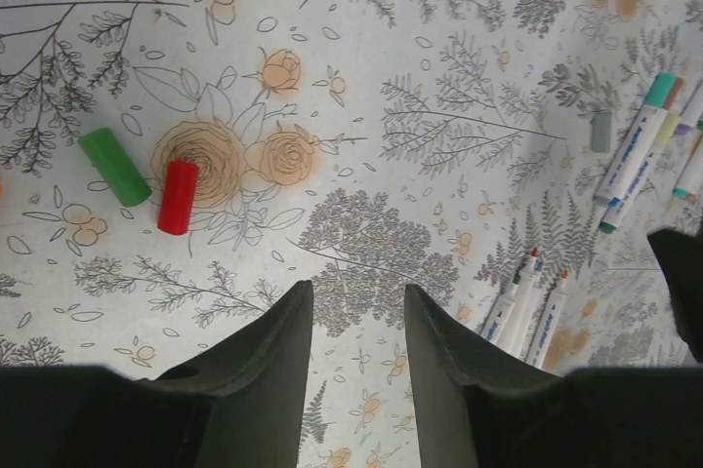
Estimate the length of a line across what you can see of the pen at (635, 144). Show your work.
Actual size ≈ 12.3 cm
Endpoints: (604, 204), (673, 75)
Apparent size = √((673 − 604)² + (204 − 75)²) = 146 px
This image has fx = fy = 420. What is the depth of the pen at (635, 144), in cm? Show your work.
Distance = focal length × actual size / apparent size = 420 × 12.3 / 146 = 35.4 cm
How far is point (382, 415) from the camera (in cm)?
30.0
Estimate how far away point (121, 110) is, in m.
0.163
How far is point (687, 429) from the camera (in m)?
0.032
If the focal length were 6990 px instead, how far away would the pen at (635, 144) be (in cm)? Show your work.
Distance = focal length × actual size / apparent size = 6990 × 12.3 / 146 = 588.9 cm
